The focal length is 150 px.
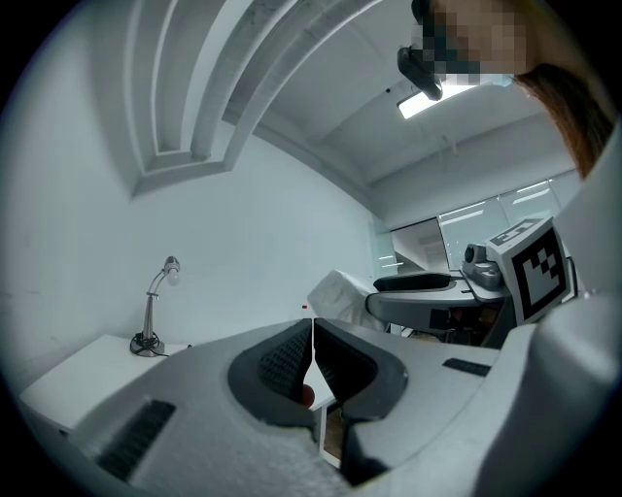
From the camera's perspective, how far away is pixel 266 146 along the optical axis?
1171mm

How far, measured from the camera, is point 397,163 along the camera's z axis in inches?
92.11

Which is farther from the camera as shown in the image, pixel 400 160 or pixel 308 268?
pixel 400 160

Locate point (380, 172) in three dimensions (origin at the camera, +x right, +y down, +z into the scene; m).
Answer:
(1.375, -1.518, 2.605)

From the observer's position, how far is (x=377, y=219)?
7.937 feet

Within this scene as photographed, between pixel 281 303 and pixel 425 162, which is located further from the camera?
pixel 425 162

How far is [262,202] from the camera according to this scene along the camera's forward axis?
3.383 ft

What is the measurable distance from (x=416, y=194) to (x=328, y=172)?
1663 mm

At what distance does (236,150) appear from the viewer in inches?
29.87

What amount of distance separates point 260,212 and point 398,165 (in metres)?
2.798

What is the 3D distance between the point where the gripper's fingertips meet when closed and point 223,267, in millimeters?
833

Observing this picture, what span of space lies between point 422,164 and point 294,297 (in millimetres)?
3165

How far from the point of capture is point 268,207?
1.054 meters

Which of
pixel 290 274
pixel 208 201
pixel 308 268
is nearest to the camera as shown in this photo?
pixel 208 201

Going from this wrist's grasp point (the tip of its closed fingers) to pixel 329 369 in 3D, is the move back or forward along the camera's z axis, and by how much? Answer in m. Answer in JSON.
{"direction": "back", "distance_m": 0.030}

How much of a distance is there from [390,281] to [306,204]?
125.7cm

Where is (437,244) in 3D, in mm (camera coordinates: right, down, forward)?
(2589, -73, 2482)

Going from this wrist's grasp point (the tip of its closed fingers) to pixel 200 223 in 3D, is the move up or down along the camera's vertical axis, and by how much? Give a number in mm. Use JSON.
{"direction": "up", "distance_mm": 191}

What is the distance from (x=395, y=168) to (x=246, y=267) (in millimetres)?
3086

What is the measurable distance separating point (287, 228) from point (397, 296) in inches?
41.93

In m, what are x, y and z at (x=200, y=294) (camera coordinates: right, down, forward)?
(-0.587, 0.249, 0.649)

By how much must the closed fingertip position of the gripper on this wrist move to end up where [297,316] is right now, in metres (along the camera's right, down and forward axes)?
(-0.110, 0.454, 0.900)

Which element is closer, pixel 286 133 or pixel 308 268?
pixel 308 268

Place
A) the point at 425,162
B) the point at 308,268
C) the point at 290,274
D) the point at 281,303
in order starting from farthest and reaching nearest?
1. the point at 425,162
2. the point at 308,268
3. the point at 290,274
4. the point at 281,303

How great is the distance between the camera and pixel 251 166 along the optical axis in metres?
1.022

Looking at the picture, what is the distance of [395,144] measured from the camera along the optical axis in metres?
1.980

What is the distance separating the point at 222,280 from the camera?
0.743 m
